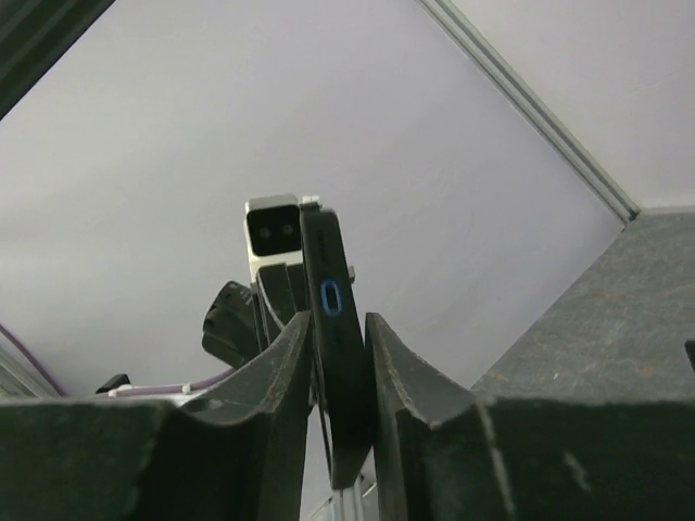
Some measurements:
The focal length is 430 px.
Find which of the surface at (517, 32) and the surface at (592, 465) lies farther from the camera.

the surface at (517, 32)

Is it the surface at (54, 343) or the surface at (591, 71) that's farther from the camera?

the surface at (54, 343)

Distance of the surface at (261, 453) from the lens? No need to be exact.

6cm

Measure the surface at (517, 32) to the surface at (261, 453), straight line. No need to be exact.

80cm

What's the z-distance of the surface at (196, 371) from the camera? No need to be exact.

77cm

What's the camera depth reading for the surface at (231, 137)? No need to be exact.

76cm

